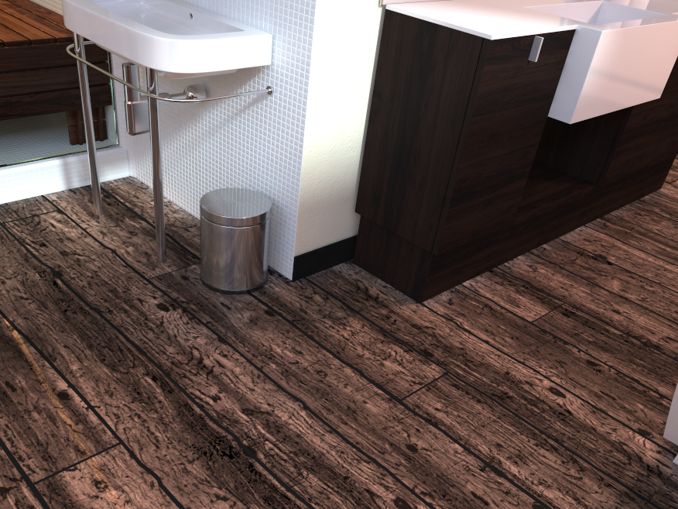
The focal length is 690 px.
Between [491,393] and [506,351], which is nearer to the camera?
[491,393]

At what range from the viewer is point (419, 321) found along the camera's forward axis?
7.04ft

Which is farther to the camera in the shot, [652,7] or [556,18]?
[652,7]

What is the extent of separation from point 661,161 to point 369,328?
187 centimetres

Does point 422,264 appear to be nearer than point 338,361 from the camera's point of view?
No

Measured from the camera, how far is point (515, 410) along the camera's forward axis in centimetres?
183

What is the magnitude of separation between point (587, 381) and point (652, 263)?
36.2 inches

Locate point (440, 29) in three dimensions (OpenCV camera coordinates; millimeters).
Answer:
(269, -593, 1849)

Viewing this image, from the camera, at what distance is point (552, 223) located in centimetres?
265

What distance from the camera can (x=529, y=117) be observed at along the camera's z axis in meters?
2.07

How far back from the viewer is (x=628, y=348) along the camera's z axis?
7.01 feet

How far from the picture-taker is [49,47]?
2439mm

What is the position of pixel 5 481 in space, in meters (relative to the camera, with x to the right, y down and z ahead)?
(-0.72, 0.49, 1.47)

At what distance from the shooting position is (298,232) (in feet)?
7.17

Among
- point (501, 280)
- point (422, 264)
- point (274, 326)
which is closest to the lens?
point (274, 326)

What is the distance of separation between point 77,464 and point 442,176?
1.22m

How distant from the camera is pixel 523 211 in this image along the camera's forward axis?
8.06ft

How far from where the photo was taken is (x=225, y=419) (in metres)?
1.69

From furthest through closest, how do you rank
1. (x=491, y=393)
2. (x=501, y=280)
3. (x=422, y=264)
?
(x=501, y=280), (x=422, y=264), (x=491, y=393)

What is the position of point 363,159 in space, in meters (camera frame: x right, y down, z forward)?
(0.08, -0.30, 2.21)

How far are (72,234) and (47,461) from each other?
106 centimetres

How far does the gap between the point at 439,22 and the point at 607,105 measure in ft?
2.34

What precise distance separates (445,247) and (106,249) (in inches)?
44.8
